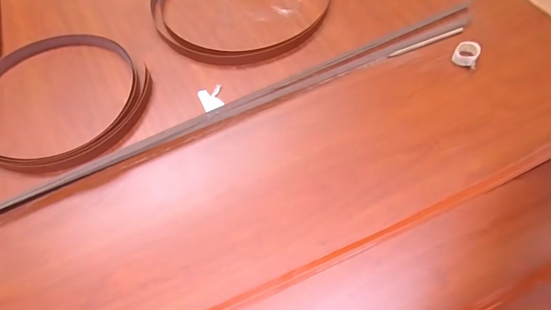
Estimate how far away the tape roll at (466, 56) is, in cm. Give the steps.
Edge pixels: (472, 41), (461, 67)
Actual size: about 5.5 cm
Apparent size = sqrt((472 - 461)^2 + (67 - 41)^2) = 28 px
Focal length: about 340 px
Depth = focal length * actual size / apparent size = 340 * 5.5 / 28 = 66.8 cm
